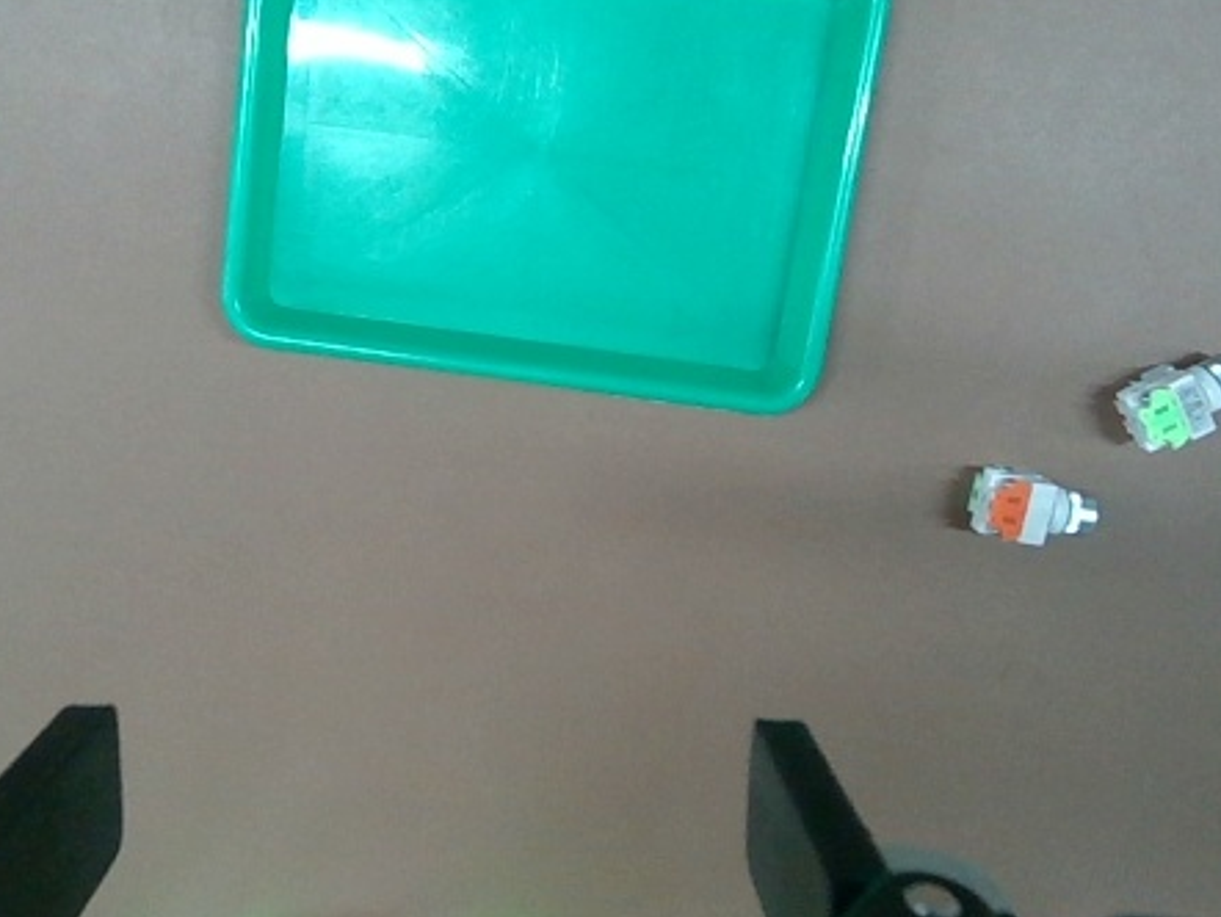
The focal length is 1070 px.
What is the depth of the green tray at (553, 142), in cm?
57.7
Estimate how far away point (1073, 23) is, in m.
0.576
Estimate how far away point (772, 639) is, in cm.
65.4
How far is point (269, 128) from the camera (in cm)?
59.4
